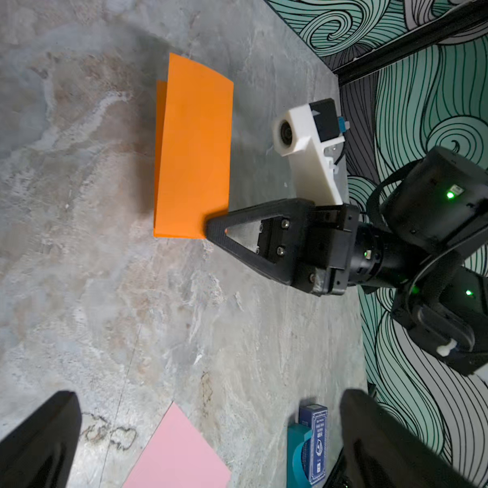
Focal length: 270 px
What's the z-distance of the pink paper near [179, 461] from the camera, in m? 0.237 m.
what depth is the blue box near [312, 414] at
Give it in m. Roughly 0.388 m from the viewpoint.
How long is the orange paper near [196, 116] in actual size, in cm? 13.1 cm.
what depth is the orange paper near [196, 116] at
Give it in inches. I'd say 8.4 in.
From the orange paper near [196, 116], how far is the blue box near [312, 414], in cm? It comes to 39.5 cm.
